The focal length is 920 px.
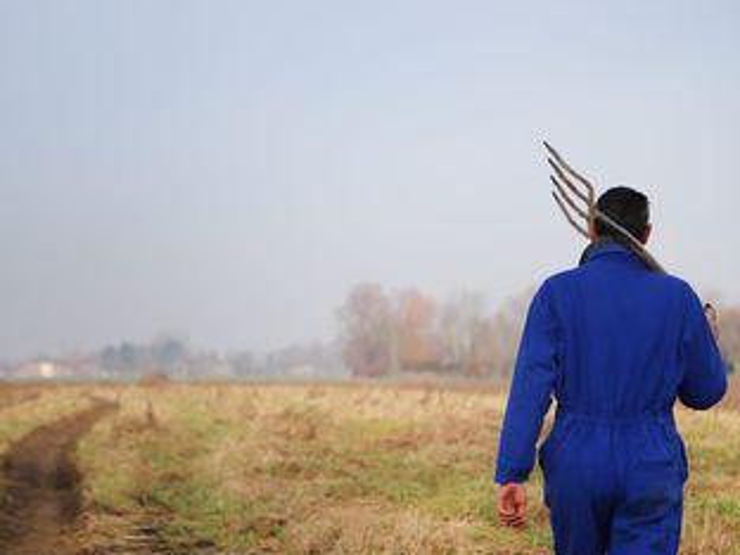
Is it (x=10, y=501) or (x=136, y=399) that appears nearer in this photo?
(x=10, y=501)

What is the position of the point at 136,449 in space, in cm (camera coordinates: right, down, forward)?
(-457, 341, 1834)

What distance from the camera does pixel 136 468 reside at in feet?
50.5

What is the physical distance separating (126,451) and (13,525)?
681cm

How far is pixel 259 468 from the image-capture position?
581 inches

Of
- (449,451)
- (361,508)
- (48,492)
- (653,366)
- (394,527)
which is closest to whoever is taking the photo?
(653,366)

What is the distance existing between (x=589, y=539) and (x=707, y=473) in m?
9.43

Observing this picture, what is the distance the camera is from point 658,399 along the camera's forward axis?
12.3ft

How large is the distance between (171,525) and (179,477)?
388 centimetres

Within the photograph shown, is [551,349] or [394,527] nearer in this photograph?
[551,349]

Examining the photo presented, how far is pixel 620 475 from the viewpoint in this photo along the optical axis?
11.8 feet

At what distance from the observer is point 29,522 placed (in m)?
11.1

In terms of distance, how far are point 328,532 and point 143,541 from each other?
2074 mm

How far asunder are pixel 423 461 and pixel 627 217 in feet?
37.2

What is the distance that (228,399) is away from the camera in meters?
36.4

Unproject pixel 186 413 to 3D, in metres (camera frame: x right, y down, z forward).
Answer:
(-5.62, 4.23, 28.63)

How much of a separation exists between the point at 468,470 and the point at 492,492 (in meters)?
2.47

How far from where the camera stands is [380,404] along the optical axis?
29.4 meters

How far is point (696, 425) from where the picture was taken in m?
18.2

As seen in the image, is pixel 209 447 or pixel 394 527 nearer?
pixel 394 527

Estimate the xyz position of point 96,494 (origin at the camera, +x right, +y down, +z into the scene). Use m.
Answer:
(-3.62, 2.90, 12.41)

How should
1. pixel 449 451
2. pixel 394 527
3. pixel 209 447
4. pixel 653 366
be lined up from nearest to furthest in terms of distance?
pixel 653 366
pixel 394 527
pixel 449 451
pixel 209 447

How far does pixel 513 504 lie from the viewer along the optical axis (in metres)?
3.81
